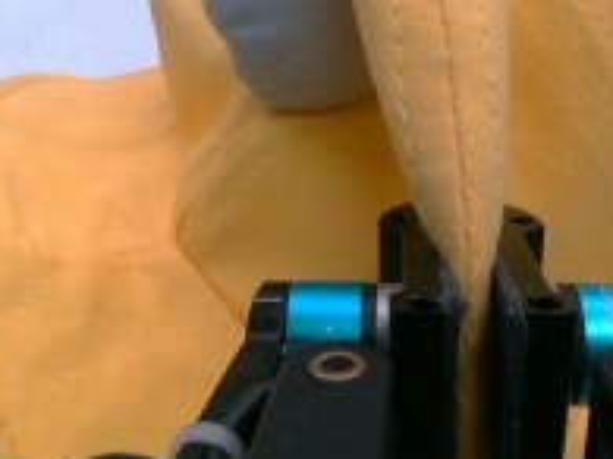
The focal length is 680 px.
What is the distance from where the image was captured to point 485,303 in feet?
0.301

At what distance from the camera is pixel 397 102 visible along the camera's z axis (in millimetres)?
96

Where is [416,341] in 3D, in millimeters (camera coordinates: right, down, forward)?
(13, 13, 81)

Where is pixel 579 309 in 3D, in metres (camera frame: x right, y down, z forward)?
(0.034, 0.010, 0.081)

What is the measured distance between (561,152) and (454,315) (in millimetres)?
72

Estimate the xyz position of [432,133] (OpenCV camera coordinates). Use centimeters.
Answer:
(1.8, -1.4, 9.5)

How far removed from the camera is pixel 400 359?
0.082 meters

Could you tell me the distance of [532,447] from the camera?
8.2cm

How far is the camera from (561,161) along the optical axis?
14.0 cm

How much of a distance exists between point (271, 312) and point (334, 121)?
90 mm

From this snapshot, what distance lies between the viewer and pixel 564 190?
142mm

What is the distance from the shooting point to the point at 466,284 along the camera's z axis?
9.2 centimetres

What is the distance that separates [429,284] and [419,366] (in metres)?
0.011

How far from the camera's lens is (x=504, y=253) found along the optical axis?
0.094 meters

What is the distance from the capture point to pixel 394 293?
0.279 ft

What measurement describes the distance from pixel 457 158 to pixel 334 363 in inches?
1.46
